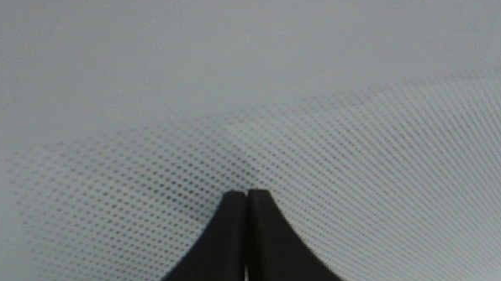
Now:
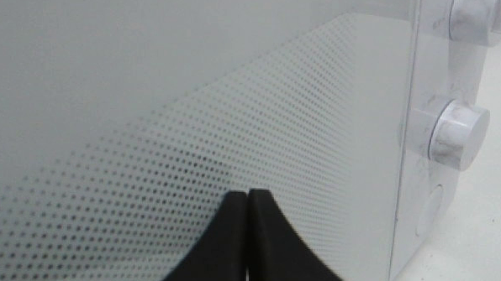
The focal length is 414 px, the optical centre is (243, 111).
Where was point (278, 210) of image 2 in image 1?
on the gripper
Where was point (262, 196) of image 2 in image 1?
on the gripper
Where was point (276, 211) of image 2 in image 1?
on the gripper
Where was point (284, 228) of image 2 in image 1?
on the gripper
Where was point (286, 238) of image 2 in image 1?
on the gripper
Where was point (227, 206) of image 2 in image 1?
on the gripper
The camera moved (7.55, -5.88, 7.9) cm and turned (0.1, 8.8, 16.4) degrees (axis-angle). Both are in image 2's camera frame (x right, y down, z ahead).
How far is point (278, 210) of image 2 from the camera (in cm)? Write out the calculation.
Match in image 1: it moves with the camera, so can't triangulate
Depth by eye ≈ 10.2 cm
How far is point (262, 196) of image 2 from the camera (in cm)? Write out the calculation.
Match in image 1: it moves with the camera, so can't triangulate
Depth by eye ≈ 11.0 cm
